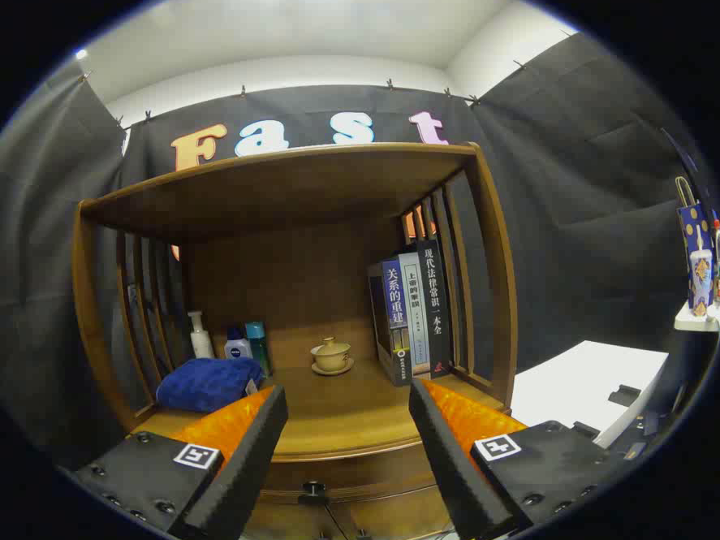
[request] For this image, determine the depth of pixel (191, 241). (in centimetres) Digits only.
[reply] 55.0
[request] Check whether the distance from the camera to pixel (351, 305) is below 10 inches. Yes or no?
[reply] no
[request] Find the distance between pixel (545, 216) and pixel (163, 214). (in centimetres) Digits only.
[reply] 151.4
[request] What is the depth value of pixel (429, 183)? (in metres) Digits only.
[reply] 0.433
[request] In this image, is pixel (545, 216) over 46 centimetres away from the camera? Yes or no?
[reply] yes
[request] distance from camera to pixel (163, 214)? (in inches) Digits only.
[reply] 13.8
